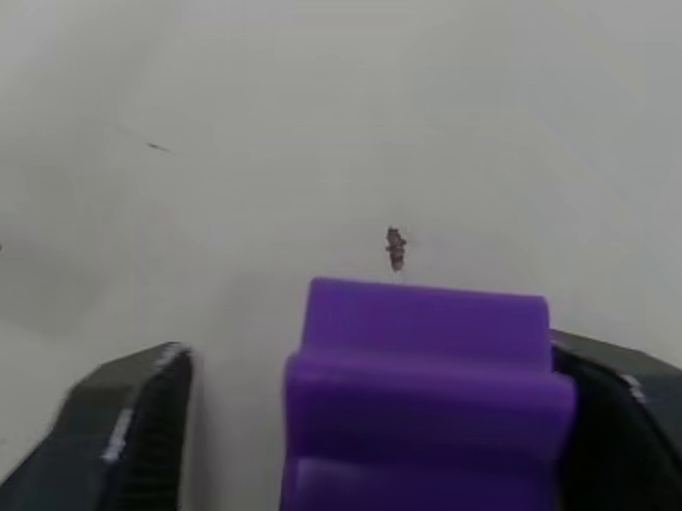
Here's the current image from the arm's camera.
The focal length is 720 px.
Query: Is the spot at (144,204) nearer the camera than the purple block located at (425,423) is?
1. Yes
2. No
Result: 2
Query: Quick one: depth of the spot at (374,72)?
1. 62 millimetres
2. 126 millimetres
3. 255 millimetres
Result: 2
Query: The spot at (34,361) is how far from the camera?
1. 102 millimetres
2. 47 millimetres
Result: 1
